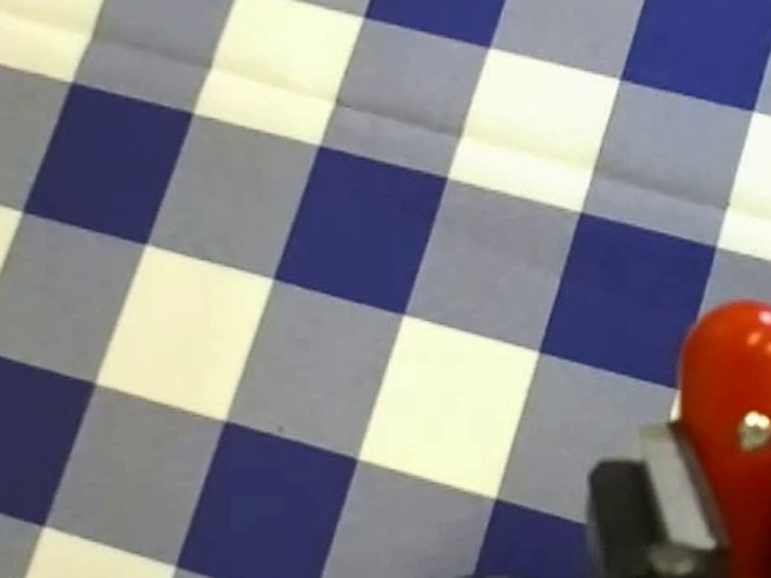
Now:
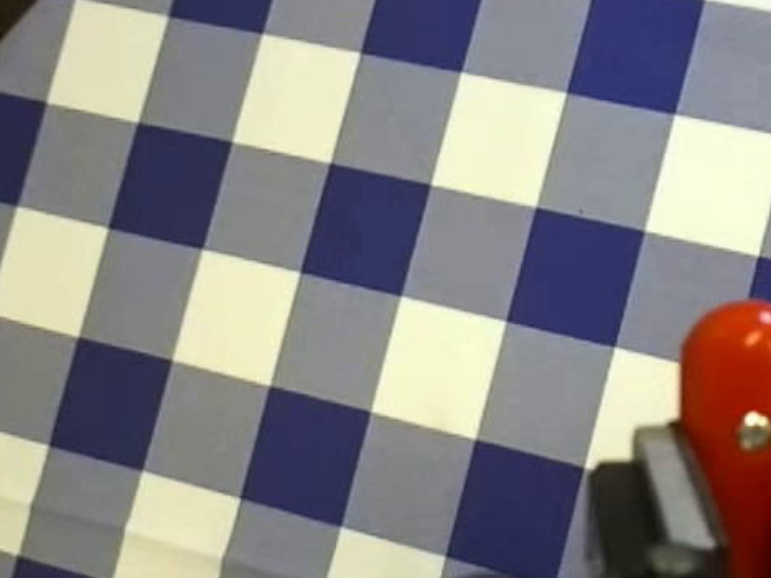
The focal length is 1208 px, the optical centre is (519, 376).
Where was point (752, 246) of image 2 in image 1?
[488, 485]
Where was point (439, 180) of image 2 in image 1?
[106, 378]
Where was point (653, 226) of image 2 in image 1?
[368, 453]
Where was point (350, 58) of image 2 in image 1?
[8, 217]
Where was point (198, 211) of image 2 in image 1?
out of view
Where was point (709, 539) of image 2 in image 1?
on the gripper
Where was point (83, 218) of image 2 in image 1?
out of view
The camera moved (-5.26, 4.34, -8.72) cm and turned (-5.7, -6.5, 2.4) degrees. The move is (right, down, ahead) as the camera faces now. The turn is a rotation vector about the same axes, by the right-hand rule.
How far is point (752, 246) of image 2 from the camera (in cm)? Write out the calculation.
Same point in image 1: (488, 485)
Lens distortion: small
Corrected for the turn = (488, 485) rotated by (5.7, 6.5, -2.4) degrees = (627, 363)
Shift in x = 627 - 752 = -125 px
Pixels from centre = 627 - 519 = 108 px
Depth = (focal length · move right - pixels from centre · move ahead) / shift = (1208 · (-5.26) - 108 · (-8.72)) / (-125) = (-6354.08 - (-941.76)) / (-125) = -5412.32 / (-125) = 43.3 cm
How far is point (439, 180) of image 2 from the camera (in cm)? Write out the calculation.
Same point in image 1: (106, 378)
Lens distortion: small
Corrected for the turn = (106, 378) rotated by (5.7, 6.5, -2.4) degrees = (251, 273)
Shift in x = 251 - 439 = -188 px
Pixels from centre = 251 - 519 = -268 px
Depth = (focal length · move right - pixels from centre · move ahead) / shift = (1208 · (-5.26) - (-268) · (-8.72)) / (-188) = (-6354.08 - 2336.96) / (-188) = -8691.04 / (-188) = 46.2 cm
